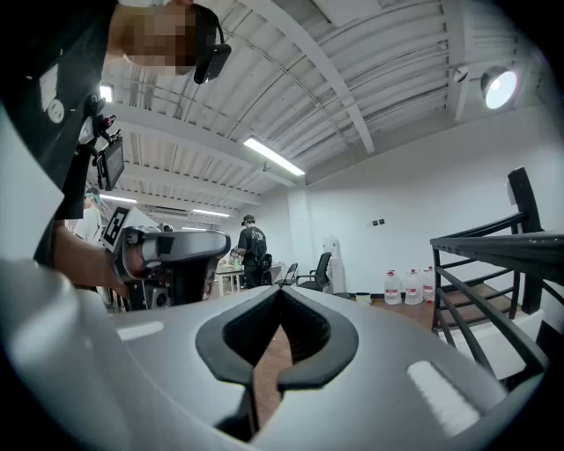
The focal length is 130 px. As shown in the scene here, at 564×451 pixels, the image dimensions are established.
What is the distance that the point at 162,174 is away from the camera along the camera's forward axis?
83.84 inches

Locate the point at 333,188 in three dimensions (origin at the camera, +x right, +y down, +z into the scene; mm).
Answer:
(964, -700, 2422)

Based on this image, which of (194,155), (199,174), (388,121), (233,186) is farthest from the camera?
(233,186)

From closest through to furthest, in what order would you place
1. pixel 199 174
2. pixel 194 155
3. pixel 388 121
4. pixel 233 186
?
1. pixel 388 121
2. pixel 194 155
3. pixel 199 174
4. pixel 233 186

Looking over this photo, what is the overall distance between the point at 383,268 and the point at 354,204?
1146 millimetres

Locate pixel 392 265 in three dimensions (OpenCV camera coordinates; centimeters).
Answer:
(165.5, 62.1, 164.6)

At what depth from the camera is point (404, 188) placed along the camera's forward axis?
158.5 cm

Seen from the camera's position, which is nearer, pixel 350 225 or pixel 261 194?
pixel 350 225

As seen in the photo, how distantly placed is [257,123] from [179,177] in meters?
2.07

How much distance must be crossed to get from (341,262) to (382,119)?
2467 millimetres

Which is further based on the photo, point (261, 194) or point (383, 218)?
point (261, 194)

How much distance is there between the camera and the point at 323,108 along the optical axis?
142.0cm

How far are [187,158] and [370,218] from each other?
3393mm

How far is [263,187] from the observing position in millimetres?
3419

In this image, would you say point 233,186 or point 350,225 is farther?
point 233,186

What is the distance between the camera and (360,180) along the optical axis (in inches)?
81.87

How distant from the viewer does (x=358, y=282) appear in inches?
77.96

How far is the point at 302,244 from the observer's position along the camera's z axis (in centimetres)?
264.6

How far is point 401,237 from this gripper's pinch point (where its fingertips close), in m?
2.31

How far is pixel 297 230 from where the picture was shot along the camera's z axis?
275.6 centimetres

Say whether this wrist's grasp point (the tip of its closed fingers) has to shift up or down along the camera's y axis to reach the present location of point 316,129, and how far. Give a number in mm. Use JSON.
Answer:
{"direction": "up", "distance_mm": 1524}

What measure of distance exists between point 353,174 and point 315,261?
1766mm

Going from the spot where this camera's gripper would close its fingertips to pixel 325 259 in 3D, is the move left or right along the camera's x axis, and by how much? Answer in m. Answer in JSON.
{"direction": "right", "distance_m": 0.634}

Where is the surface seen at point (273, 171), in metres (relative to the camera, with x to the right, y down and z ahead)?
(-0.174, -0.979, 2.351)

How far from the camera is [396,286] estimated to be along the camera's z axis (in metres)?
1.42

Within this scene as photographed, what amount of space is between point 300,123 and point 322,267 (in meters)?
2.12

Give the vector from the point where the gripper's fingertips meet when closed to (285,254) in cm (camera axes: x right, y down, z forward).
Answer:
(5.1, 62.3, 290.2)
